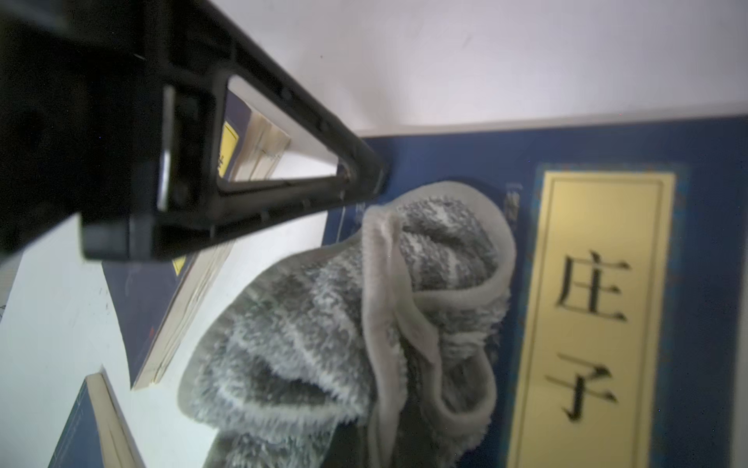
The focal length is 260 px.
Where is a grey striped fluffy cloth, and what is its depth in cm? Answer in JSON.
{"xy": [346, 343], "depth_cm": 7.1}
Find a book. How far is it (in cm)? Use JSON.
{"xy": [621, 202], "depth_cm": 7.9}
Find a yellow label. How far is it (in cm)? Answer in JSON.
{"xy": [588, 364], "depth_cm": 7.8}
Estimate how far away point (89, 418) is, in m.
0.192
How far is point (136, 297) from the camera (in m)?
0.182
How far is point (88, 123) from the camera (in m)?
0.064
